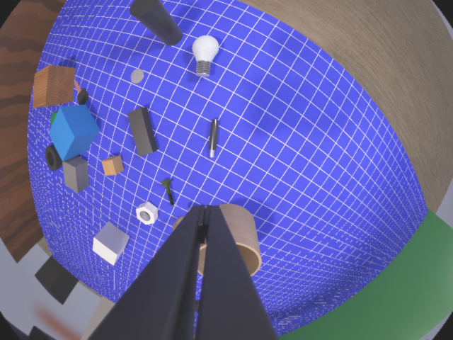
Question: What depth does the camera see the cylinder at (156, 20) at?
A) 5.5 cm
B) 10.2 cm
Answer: B) 10.2 cm

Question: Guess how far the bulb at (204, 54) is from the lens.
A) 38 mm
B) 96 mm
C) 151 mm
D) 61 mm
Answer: C) 151 mm

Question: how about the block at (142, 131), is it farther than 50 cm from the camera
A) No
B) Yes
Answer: A) No

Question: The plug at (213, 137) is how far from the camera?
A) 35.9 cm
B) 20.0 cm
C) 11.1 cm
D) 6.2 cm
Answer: B) 20.0 cm

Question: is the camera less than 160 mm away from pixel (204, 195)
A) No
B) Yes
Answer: A) No

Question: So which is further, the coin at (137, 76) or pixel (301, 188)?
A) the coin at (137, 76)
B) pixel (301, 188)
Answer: B) pixel (301, 188)

